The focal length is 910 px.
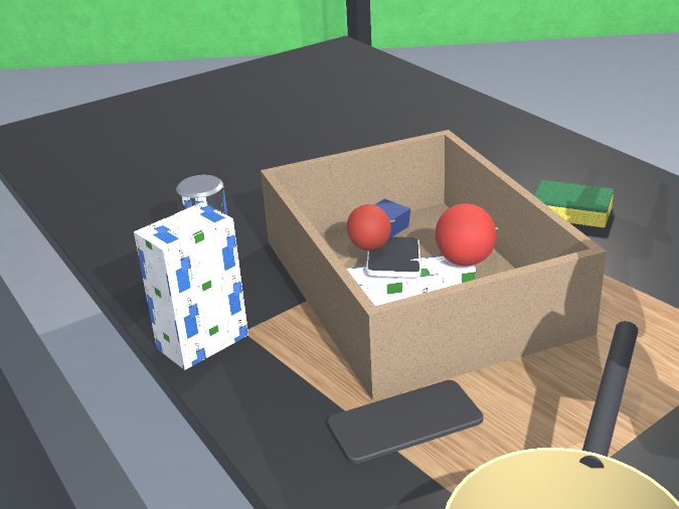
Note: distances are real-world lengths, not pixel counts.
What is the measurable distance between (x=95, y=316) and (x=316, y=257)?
1649 millimetres

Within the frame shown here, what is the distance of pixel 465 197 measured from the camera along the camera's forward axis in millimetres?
1357

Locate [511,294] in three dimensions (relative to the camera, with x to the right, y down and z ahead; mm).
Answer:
(196, 45, 1041)

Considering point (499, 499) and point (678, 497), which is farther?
point (678, 497)

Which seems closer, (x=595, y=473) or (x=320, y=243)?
(x=595, y=473)

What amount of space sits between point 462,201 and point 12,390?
1065 mm

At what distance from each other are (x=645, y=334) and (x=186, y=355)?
562mm

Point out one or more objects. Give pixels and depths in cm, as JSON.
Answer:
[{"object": "sponge", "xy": [577, 202], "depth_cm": 135.3}, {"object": "phone", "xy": [395, 259], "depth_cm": 122.3}, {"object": "box", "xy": [192, 284], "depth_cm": 106.6}]

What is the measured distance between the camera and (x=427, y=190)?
4.625 feet

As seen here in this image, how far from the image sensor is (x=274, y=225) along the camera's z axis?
130.2 cm

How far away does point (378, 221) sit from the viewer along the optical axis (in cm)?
122.0

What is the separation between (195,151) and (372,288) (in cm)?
61.6

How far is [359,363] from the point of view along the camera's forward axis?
1.055 m

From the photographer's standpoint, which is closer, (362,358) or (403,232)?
(362,358)

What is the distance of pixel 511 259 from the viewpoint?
4.144ft

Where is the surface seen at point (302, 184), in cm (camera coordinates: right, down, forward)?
(-5.4, -10.2, 132.3)

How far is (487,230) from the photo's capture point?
45.50 inches

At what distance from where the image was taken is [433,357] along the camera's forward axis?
1043 millimetres
